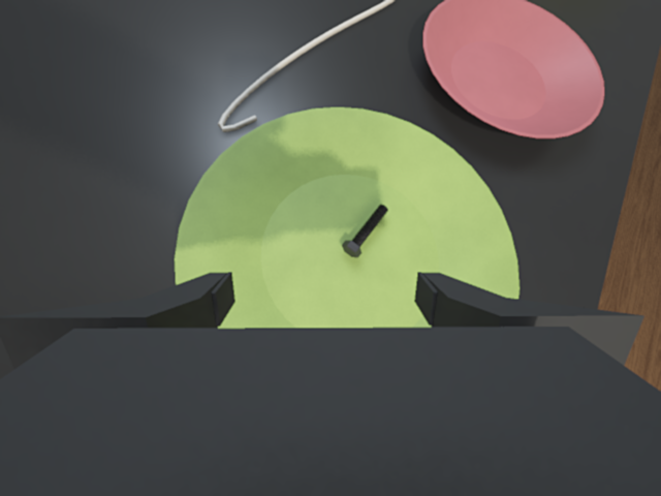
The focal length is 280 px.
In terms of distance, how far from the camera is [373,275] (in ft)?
0.634

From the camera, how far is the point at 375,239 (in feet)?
0.662

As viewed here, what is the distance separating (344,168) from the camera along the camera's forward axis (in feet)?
0.705

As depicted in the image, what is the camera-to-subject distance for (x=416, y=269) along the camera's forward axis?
19.9cm

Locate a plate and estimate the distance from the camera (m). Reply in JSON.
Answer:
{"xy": [321, 202], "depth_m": 0.205}

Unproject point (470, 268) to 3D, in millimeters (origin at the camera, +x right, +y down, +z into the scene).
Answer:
(98, 14, 196)

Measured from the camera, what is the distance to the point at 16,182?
187 millimetres

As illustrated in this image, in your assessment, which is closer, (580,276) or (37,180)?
(37,180)

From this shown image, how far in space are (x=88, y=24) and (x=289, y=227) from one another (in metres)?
0.248

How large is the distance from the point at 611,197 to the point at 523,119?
0.103 metres

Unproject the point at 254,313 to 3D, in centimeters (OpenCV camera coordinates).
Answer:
(-4.7, 4.0, 17.2)

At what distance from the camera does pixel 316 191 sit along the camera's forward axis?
20.8cm

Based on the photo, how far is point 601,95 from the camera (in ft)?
0.812

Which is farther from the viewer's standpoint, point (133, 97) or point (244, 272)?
point (133, 97)

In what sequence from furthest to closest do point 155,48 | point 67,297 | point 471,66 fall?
point 471,66
point 155,48
point 67,297

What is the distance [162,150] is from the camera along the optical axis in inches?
8.15

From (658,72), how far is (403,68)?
7.435 ft

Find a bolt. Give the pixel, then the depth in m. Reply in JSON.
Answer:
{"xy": [364, 233], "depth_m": 0.191}

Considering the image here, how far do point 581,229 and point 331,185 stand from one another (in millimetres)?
211
